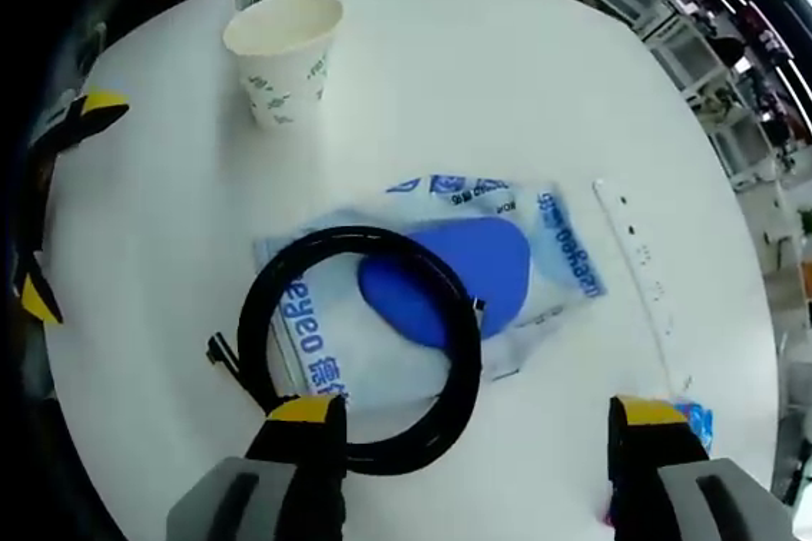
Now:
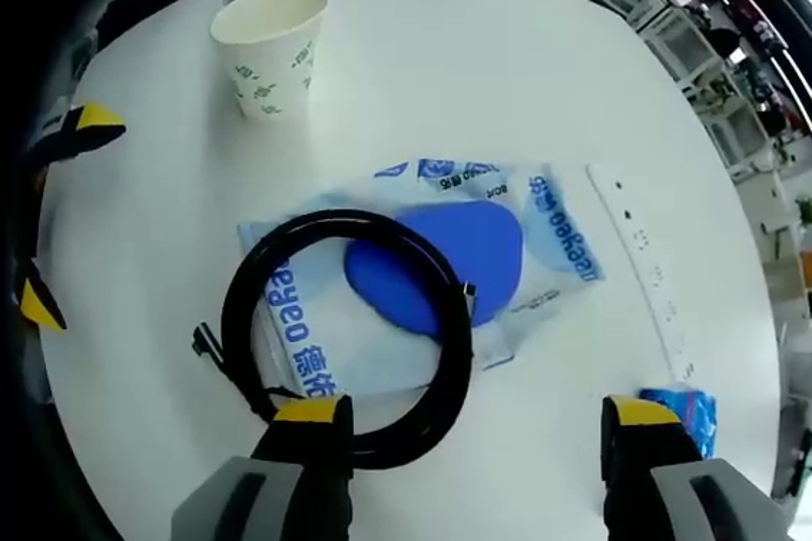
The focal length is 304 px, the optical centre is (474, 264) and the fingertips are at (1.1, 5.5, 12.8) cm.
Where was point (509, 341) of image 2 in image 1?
[515, 354]
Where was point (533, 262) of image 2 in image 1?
[539, 278]
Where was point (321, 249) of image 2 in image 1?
[335, 264]
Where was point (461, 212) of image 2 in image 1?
[472, 228]
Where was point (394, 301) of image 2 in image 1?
[406, 315]
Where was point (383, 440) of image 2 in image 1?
[392, 447]
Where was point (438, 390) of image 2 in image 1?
[448, 401]
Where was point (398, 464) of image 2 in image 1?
[407, 471]
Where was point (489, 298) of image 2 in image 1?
[497, 313]
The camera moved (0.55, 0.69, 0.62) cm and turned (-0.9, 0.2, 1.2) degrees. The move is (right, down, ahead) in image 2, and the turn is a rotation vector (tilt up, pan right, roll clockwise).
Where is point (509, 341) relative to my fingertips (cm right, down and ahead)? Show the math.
Same point in image 1: (515, 354)
Lens distortion: small
With the camera's turn undone = (515, 354) rotated by (0.9, -0.2, -1.2) degrees = (516, 348)
Shift in x = 516 - 509 = 7 px, too small to triangulate
Depth by eye ≈ 17.3 cm
Right of the camera = (x - centre x) × depth / focal length = (509 - 474) × 17.3 / 304 = 2.0 cm
Down from the camera = (y - centre y) × depth / focal length = (341 - 264) × 17.3 / 304 = 4.4 cm
Offset = (right, down, depth) - fingertips = (2.0, 4.4, 17.3) - (1.1, 5.5, 12.8) = (0.9, -1.1, 4.5) cm
Between the fingers? no
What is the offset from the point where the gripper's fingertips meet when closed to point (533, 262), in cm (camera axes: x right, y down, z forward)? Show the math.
Same point in image 1: (539, 278)
Lens distortion: small
With the camera's turn undone = (539, 278) rotated by (0.9, -0.2, -1.2) degrees = (538, 272)
Shift in y = 272 - 262 = 10 px
Pixels from centre = 272 - 264 = 8 px
Depth = (focal length × move down - pixels from centre × move ahead) / shift = (304 × 0.69 - 8 × 0.62) / 10 = (209.76 - 4.96) / 10 = 204.8 / 10 = 20.5 cm
Right of the camera = (x - centre x) × depth / focal length = (533 - 474) × 20.5 / 304 = 4.0 cm
Down from the camera = (y - centre y) × depth / focal length = (262 - 264) × 20.5 / 304 = -0.1 cm
Offset = (right, down, depth) - fingertips = (4.0, -0.1, 20.5) - (1.1, 5.5, 12.8) = (2.9, -5.6, 7.7) cm
Between the fingers? no
